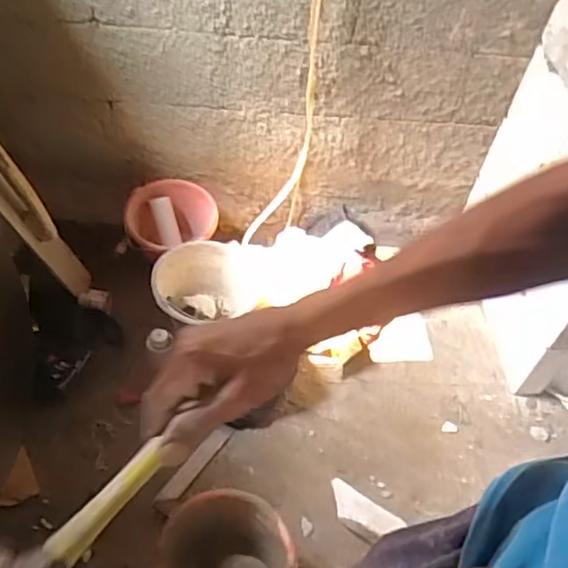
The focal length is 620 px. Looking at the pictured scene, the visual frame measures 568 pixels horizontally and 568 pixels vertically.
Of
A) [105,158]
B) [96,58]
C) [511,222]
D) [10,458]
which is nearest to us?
[511,222]

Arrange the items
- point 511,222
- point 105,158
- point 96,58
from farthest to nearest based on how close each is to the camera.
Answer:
1. point 105,158
2. point 96,58
3. point 511,222

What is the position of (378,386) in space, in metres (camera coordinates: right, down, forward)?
(0.242, 0.263, 1.610)

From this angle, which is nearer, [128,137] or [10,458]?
[10,458]

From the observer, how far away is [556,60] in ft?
4.92

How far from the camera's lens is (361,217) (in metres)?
1.99

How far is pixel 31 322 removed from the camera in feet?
4.95

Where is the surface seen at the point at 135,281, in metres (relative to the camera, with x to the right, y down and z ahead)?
(-0.441, -0.008, 1.831)

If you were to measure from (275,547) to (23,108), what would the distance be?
1238mm

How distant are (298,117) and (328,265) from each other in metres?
0.42

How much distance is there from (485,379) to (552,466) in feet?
4.12

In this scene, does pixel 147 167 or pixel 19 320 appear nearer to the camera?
pixel 19 320

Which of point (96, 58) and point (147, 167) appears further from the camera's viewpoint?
point (147, 167)

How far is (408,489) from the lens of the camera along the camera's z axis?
143.2 cm

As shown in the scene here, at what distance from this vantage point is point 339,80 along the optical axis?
5.355ft

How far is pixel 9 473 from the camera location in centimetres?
135.8

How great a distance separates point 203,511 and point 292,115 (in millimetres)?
1055

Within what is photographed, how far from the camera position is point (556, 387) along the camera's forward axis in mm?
1654

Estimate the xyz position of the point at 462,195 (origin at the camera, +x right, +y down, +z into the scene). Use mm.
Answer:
(549, -274, 1957)

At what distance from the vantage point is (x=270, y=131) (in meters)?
1.75

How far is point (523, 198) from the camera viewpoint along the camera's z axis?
426mm

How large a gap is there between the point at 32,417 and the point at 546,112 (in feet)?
4.56

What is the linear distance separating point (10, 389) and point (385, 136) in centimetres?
119.3
